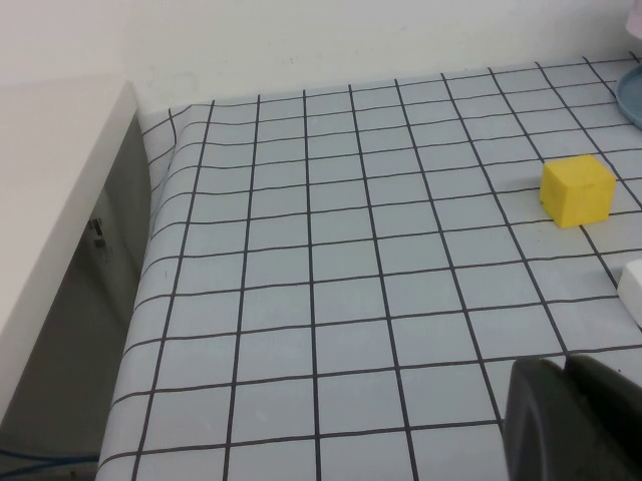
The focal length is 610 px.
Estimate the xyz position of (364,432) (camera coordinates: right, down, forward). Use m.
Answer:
(0.022, 0.100, 0.328)

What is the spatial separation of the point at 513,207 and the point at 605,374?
0.379 meters

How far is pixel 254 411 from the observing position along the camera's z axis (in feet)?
1.132

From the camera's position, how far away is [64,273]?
0.449 metres

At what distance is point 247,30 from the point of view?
2.056 ft

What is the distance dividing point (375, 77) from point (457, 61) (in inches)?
3.50

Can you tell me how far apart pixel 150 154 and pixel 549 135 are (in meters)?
0.399

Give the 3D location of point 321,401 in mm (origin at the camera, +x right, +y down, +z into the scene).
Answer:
(-1, 88, 346)

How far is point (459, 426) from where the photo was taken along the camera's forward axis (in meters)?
0.325

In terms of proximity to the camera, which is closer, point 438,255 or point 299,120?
point 438,255

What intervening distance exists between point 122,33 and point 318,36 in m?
0.198

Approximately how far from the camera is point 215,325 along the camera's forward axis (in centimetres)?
40.1

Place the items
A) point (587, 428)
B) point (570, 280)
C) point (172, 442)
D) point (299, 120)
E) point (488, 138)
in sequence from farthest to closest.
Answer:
point (299, 120) > point (488, 138) > point (570, 280) > point (172, 442) > point (587, 428)

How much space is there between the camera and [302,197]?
0.506 m

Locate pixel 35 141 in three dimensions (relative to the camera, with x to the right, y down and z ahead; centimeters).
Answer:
(-25.8, -9.4, 55.2)

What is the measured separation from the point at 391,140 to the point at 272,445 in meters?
0.326

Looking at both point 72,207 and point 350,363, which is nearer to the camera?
point 350,363

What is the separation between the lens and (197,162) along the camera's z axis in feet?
1.852

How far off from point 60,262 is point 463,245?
29.2cm

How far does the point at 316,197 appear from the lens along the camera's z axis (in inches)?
19.85

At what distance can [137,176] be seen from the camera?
0.670 m

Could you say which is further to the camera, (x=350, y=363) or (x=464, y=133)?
(x=464, y=133)

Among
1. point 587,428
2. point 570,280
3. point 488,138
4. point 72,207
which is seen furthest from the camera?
point 488,138
